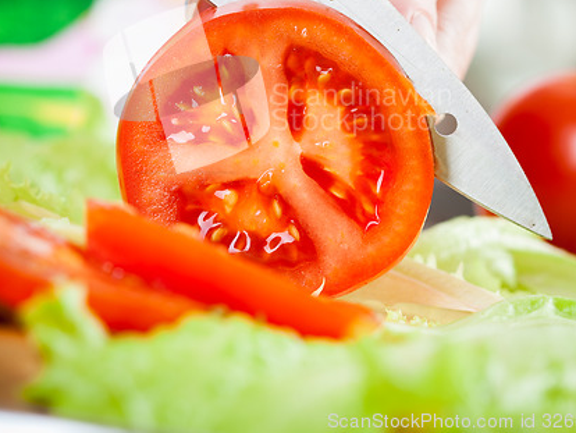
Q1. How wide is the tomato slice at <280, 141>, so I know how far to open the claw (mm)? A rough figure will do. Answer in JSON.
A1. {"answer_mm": 64}

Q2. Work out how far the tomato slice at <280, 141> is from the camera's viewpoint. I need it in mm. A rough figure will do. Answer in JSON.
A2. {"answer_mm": 278}

